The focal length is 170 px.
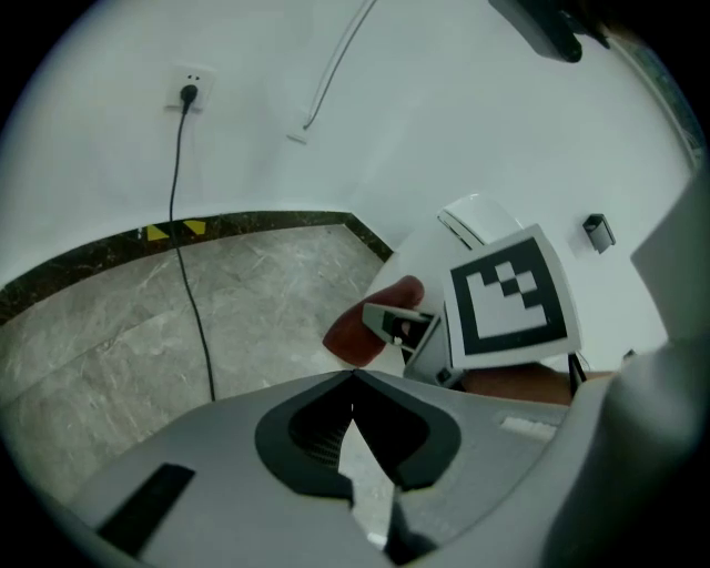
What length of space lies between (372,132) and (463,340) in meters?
0.89

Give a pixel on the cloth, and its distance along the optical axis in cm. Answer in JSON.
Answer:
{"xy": [362, 330], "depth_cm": 19.7}

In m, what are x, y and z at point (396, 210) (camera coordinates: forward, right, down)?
(0.911, 0.249, -0.429)

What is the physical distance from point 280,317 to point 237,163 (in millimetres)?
445

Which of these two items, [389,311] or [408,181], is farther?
[408,181]

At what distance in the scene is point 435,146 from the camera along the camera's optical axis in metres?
0.69

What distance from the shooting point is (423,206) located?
83.6 cm

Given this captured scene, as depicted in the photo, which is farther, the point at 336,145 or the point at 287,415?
the point at 336,145

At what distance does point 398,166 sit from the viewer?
814mm

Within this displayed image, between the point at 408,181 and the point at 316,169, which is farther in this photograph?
the point at 408,181

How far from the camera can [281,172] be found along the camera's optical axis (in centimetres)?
47.9

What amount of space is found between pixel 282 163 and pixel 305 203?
0.803ft

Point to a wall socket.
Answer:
(200, 80)

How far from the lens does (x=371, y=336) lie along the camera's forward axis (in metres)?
0.19

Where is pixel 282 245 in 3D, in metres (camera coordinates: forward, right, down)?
(0.614, -0.276, -0.149)

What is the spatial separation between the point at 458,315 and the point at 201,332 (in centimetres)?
44.8

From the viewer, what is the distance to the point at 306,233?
762 mm

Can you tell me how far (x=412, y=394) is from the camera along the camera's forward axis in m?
0.07

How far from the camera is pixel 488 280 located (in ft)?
0.24
